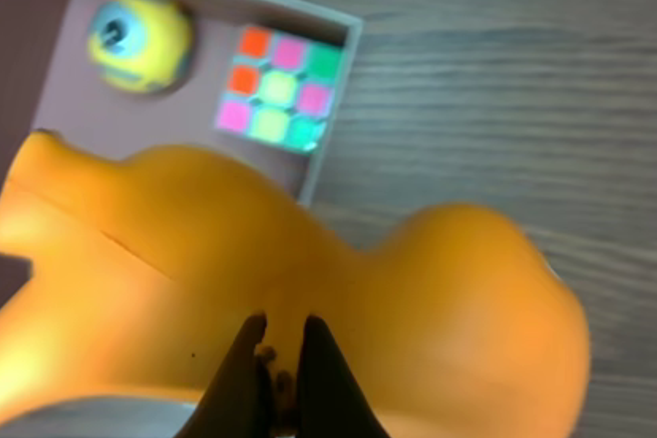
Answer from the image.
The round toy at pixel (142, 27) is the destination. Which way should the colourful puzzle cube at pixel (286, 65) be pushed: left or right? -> left
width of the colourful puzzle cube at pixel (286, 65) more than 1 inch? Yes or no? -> Yes
